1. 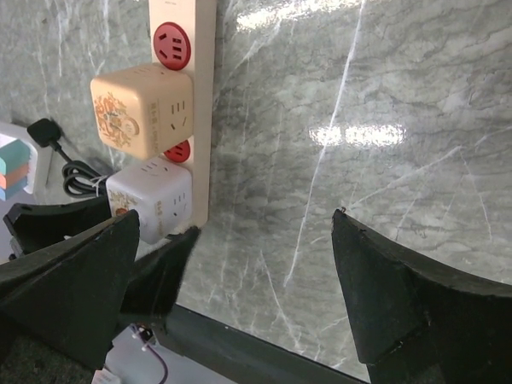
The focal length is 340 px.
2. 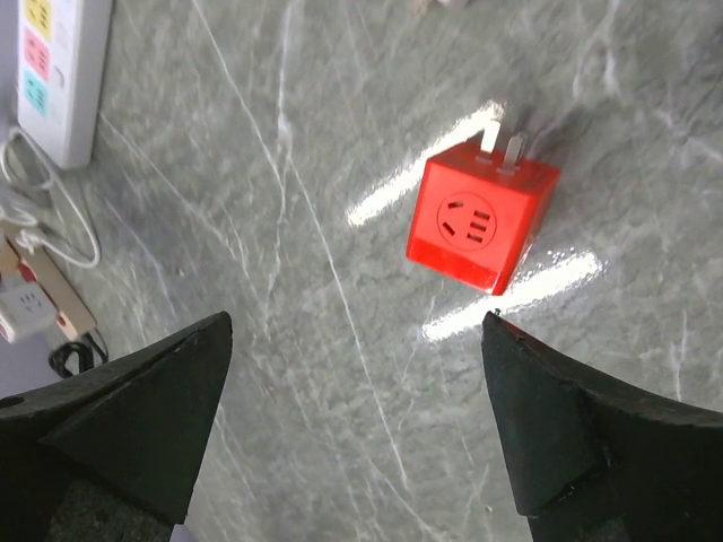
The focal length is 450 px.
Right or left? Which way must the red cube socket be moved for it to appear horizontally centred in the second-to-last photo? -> right
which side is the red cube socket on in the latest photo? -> right
